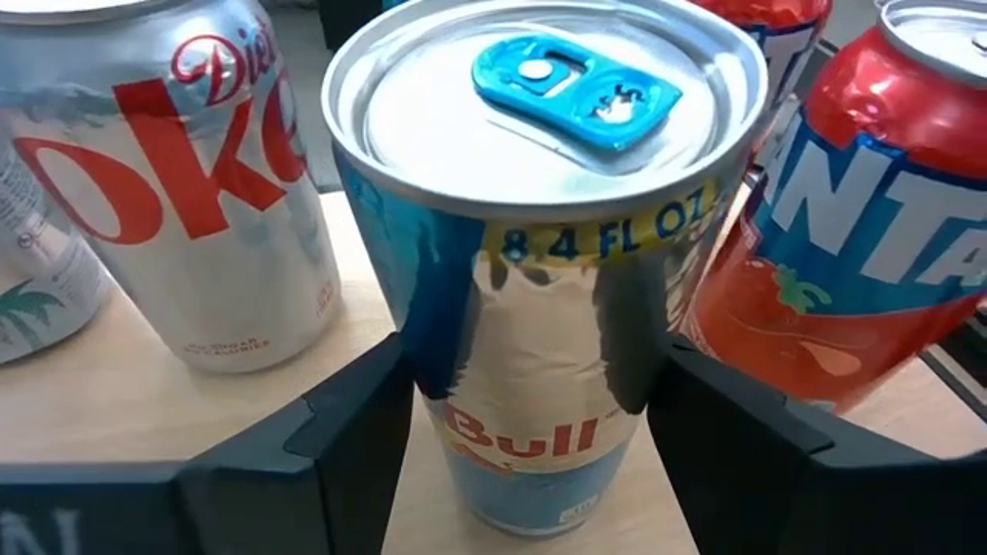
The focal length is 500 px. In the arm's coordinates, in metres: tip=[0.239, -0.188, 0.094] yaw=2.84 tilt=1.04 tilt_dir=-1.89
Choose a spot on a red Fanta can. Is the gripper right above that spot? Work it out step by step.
Red Fanta can: pixel (835, 216)
Where the gripper would land: (539, 359)
Gap right in the picture: about 0.073 m
Gap up in the picture: about 0.033 m
Picture right, in the arm's axes = (cos(yaw), sin(yaw)) = (cos(2.84), sin(2.84)) = (-0.955, 0.297)
Picture up, in the arm's axes = (-sin(yaw), cos(yaw)) = (-0.297, -0.955)
Move = gap right * picture right + gap up * picture up = 0.073 * (-0.955, 0.297) + 0.033 * (-0.297, -0.955) = (-0.080, -0.010) m
Goal = tip + move = (0.239, -0.188) + (-0.080, -0.010) = (0.159, -0.198) m
Length of the move = sqrt((-0.080)^2 + (-0.010)^2) = 0.081 m
Lined up (within 0.02 m)? 0.081 >= 0.02, so no
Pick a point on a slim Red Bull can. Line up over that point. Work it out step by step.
Slim Red Bull can: pixel (531, 293)
Where the gripper would land: (539, 359)
Gap right in the picture: about -0.007 m
Gap up in the picture: about -0.017 m (as if seen from straight overhead; perspective puts the point's pixel above the landing spot)
Picture right, in the arm's axes = (cos(yaw), sin(yaw)) = (cos(2.84), sin(2.84)) = (-0.955, 0.297)
Picture up, in the arm's axes = (-sin(yaw), cos(yaw)) = (-0.297, -0.955)
Move = gap right * picture right + gap up * picture up = -0.007 * (-0.955, 0.297) + (-0.017) * (-0.297, -0.955) = (0.012, 0.014) m
Goal = tip + move = (0.239, -0.188) + (0.012, 0.014) = (0.251, -0.174) m
Length of the move = sqrt(0.012^2 + 0.014^2) = 0.018 m
Lined up before the move (within 0.02 m)? 0.018 < 0.02, so yes
